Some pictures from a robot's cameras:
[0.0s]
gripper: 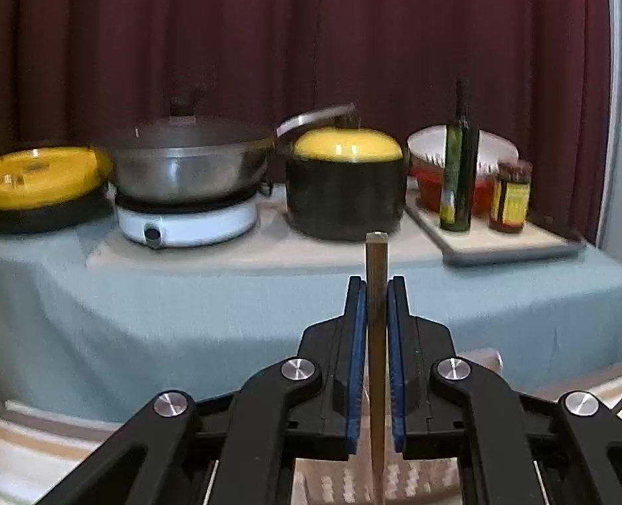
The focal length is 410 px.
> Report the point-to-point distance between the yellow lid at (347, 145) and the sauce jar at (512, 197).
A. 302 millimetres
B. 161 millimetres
A
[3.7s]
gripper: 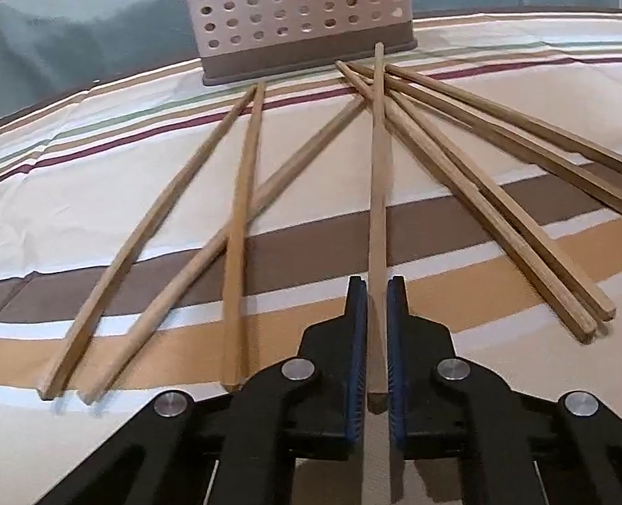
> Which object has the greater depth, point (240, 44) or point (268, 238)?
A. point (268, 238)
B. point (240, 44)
B
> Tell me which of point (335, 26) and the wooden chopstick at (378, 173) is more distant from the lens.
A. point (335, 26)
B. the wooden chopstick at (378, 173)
A
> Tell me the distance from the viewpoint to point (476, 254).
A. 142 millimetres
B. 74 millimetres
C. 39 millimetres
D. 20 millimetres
A
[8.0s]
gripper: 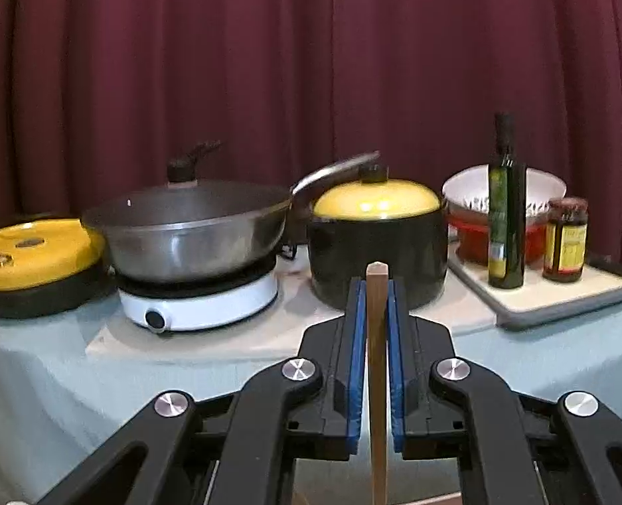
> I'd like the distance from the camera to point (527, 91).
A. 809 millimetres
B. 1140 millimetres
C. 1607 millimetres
A
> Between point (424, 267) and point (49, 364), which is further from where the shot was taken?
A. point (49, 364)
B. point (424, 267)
B
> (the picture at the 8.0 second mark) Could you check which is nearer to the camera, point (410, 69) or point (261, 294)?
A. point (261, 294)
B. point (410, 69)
A
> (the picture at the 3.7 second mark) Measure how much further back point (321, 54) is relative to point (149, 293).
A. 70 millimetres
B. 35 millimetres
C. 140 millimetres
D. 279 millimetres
C
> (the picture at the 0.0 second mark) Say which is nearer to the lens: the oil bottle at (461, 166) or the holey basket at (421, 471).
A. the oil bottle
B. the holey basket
B
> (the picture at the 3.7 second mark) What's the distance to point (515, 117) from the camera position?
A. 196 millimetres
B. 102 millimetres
A
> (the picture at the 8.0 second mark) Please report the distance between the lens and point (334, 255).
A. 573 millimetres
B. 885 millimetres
A
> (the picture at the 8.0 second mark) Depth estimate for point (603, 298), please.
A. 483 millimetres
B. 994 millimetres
A
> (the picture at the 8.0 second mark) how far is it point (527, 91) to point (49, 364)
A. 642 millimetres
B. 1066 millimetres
B
